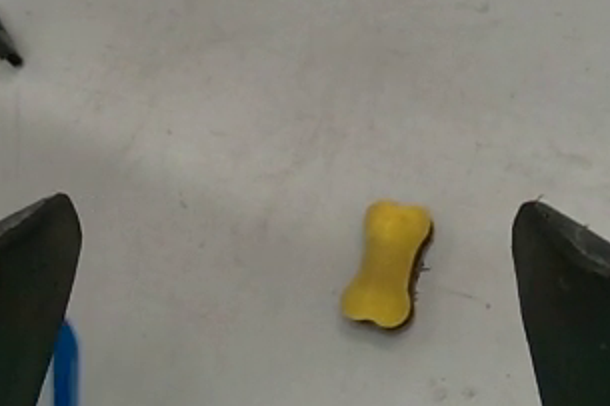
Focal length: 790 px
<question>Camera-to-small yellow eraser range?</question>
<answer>Around 0.447 m.</answer>
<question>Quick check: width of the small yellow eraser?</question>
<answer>Looks like 0.034 m.</answer>
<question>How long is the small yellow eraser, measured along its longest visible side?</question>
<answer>Maybe 0.071 m.</answer>
